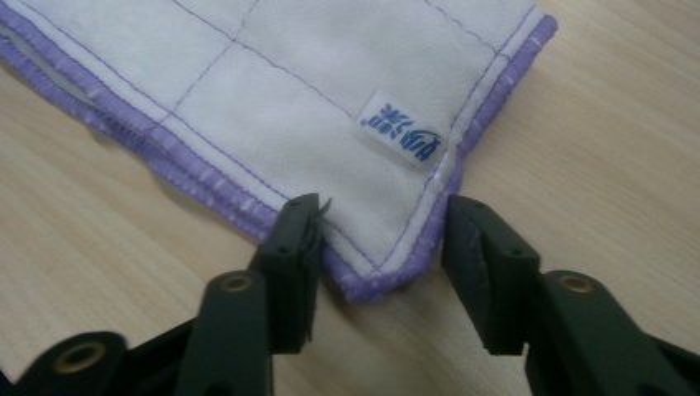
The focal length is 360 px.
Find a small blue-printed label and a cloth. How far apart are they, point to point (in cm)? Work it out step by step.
Small blue-printed label: at (390, 122), depth ≈ 11.8 cm
Cloth: at (278, 99), depth ≈ 12.6 cm
Gap in the image plane ≈ 4.0 cm
Depth gap = 12.6 - 11.8 = 0.8 cm
Distance = √(gap in the image plane² + depth gap²) = √(4.0² + 0.8²) = 4.1 cm
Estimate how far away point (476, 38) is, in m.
0.121
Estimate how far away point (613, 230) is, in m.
0.115
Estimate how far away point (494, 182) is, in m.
0.121
